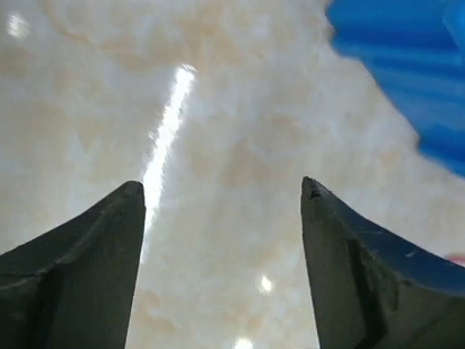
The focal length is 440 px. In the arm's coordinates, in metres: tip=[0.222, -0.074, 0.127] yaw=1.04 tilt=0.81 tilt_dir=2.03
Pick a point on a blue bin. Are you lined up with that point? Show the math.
Blue bin: pixel (454, 11)
Spot straight below the gripper: (121, 129)
Error right in the picture ≈ 0.121 m
Error up in the picture ≈ 0.061 m
Picture right, in the arm's axes = (cos(yaw), sin(yaw)) = (cos(1.04), sin(1.04)) = (0.506, 0.862)
Picture up, in the arm's axes = (-sin(yaw), cos(yaw)) = (-0.862, 0.506)
Move = error right * picture right + error up * picture up = 0.121 * (0.506, 0.862) + 0.061 * (-0.862, 0.506) = (0.009, 0.135) m
Target = tip + move = (0.222, -0.074) + (0.009, 0.135) = (0.231, 0.061) m
Distance to move = sqrt(0.009^2 + 0.135^2) = 0.135 m
Lined up (within 0.02 m)? 0.135 >= 0.02, so no
